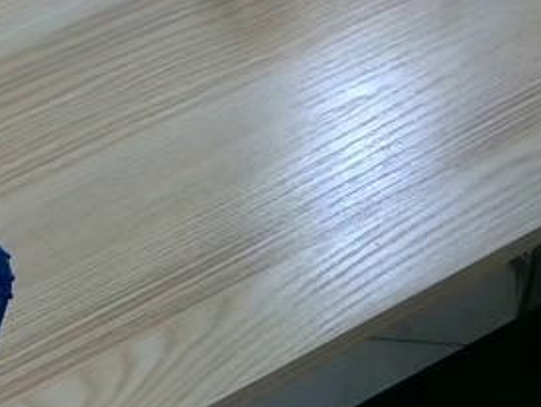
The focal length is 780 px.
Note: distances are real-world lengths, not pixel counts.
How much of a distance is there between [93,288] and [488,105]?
6.83 inches

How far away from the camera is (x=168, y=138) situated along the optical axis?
1.070 ft

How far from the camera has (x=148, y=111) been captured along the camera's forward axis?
1.100 feet

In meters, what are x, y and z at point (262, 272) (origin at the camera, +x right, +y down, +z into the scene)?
(-0.003, 0.026, 0.288)

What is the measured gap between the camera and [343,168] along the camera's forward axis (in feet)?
1.013

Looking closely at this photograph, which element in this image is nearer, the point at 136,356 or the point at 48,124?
the point at 136,356

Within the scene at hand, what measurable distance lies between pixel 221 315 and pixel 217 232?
35 mm

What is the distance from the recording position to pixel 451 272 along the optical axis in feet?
0.923

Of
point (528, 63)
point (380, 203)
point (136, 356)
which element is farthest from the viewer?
point (528, 63)

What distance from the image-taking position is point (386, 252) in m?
0.287

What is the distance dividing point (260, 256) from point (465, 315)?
81.1cm

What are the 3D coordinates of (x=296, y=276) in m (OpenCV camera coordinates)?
(0.009, 0.027, 0.286)

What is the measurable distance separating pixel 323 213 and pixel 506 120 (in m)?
0.084

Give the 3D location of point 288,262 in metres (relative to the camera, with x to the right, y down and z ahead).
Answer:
(0.006, 0.022, 0.289)

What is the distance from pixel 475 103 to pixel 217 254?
0.401ft

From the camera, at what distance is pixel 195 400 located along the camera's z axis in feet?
0.866

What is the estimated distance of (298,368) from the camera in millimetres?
272

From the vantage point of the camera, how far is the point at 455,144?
0.310 m

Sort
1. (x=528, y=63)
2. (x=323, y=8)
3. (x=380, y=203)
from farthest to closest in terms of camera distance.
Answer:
1. (x=323, y=8)
2. (x=528, y=63)
3. (x=380, y=203)

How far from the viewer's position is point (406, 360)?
1022 mm

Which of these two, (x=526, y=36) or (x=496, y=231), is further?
(x=526, y=36)

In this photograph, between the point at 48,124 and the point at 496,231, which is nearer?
the point at 496,231

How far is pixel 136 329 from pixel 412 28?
0.581 ft
